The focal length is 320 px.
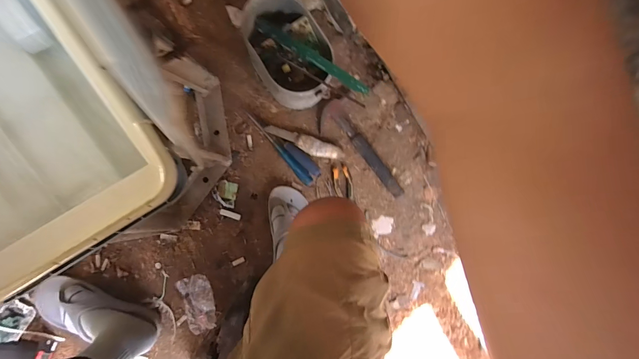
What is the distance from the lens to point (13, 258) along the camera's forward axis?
29.1 centimetres

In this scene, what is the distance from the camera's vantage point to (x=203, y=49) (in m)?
0.80

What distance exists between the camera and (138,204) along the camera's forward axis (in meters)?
0.31

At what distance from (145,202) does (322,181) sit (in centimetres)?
55.3

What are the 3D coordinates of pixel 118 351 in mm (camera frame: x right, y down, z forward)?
(-401, 343, 629)

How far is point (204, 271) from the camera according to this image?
0.79 metres

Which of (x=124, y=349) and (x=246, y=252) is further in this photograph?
(x=246, y=252)

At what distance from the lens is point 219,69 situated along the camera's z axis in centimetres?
81.6

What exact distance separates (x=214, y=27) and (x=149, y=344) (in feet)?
2.54

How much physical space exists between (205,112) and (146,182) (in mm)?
507

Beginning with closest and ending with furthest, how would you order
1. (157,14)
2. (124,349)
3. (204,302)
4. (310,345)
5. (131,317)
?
(310,345) → (157,14) → (124,349) → (131,317) → (204,302)

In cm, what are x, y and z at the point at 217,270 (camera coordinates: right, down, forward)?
(-25.8, 23.0, 79.6)

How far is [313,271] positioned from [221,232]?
514 mm

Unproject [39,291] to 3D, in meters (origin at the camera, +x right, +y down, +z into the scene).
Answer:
(-0.631, 0.254, 0.712)

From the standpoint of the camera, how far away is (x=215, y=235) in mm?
804

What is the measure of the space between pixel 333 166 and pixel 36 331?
2.619ft

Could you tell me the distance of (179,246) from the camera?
78.9 cm

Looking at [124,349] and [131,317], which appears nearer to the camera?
[124,349]

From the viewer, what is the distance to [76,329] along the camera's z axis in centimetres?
68.9

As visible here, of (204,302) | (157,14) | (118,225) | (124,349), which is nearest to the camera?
(118,225)

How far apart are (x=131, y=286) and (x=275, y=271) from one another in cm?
55.9

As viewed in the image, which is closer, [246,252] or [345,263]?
[345,263]

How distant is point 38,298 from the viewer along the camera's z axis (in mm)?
712
